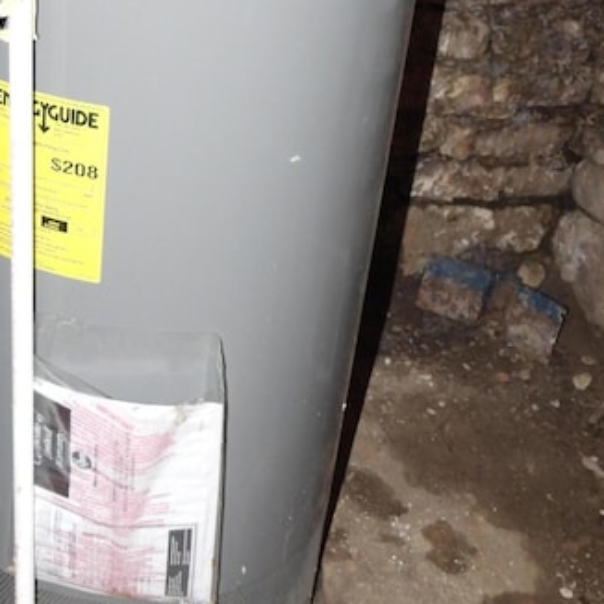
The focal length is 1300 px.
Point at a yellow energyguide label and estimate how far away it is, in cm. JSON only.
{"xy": [52, 182], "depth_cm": 134.6}
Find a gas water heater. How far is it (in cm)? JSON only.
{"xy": [162, 141], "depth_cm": 131.3}
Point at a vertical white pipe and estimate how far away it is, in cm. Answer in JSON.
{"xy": [23, 349], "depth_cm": 137.6}
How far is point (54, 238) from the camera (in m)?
1.364
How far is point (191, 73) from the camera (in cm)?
129.4
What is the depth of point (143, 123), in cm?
130.7
